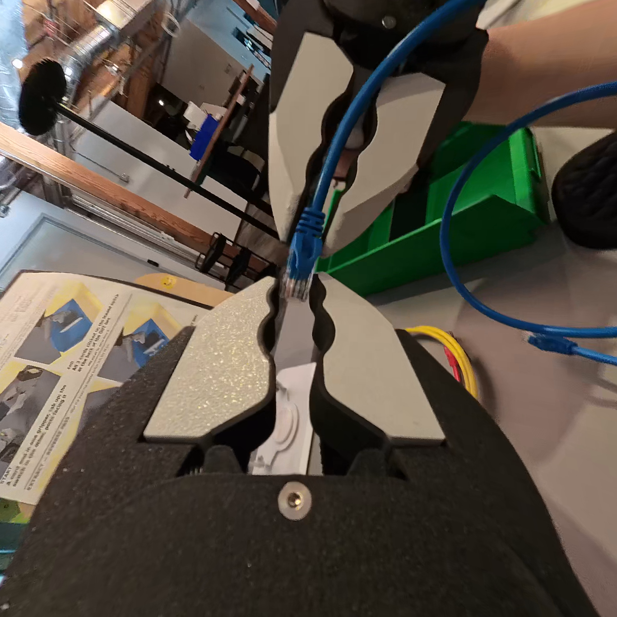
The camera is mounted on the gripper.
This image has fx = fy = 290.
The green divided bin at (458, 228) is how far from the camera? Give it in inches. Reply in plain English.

Looking through the camera, the green divided bin at (458, 228) is about 12.3 in away.

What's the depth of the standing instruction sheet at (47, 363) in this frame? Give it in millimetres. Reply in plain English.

The distance between the lens and the standing instruction sheet at (47, 363) is 381 mm.

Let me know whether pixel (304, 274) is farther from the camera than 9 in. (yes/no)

no

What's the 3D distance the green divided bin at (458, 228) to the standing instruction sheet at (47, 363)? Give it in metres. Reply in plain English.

The distance from the green divided bin at (458, 228) to the standing instruction sheet at (47, 363) is 0.542 m.

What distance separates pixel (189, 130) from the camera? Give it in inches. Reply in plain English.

Seen from the camera, pixel (189, 130) lies at a depth of 86.0 in.

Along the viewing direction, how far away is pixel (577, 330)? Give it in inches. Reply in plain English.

From the viewpoint of this photo, pixel (577, 330) is 8.1 in away.

